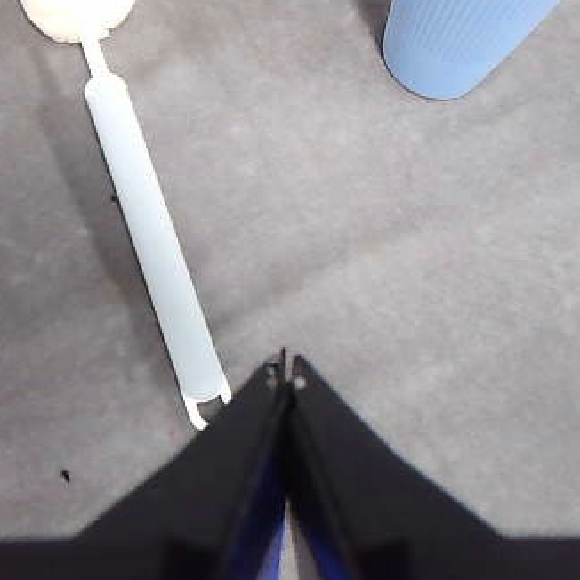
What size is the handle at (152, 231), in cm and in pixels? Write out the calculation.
Physical span ~ 15.5 cm
Edges: (99, 73), (208, 399)
Apparent span = sqrt((208 - 99)**2 + (399 - 73)**2) = 344 px
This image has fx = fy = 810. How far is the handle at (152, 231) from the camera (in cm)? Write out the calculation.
Depth = focal length * physical span / apparent span = 810 * 15.5 / 344 = 36.5 cm
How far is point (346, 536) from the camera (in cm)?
7.9
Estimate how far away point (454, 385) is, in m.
0.361
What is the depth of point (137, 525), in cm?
8.1
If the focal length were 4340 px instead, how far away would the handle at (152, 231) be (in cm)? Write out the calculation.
Depth = focal length * physical span / apparent span = 4340 * 15.5 / 344 = 195.6 cm
